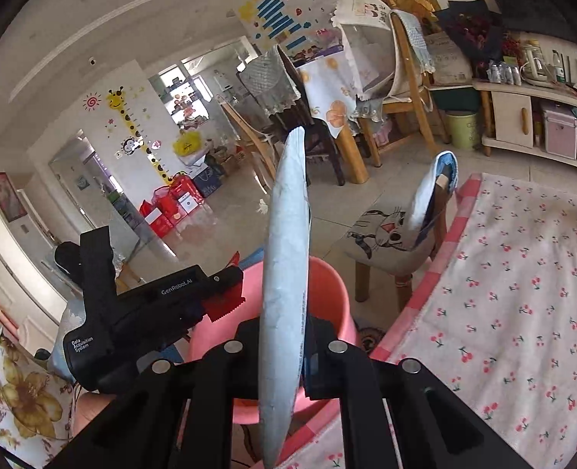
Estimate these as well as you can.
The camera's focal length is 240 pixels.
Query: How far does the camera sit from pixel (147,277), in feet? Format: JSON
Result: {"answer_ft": 6.6}
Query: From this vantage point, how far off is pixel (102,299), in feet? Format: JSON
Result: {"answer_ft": 0.4}
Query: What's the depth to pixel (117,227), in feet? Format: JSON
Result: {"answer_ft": 9.4}
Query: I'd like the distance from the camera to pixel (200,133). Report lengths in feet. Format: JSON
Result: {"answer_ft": 9.3}
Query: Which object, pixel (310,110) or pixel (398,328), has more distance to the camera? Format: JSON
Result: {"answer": "pixel (310,110)"}
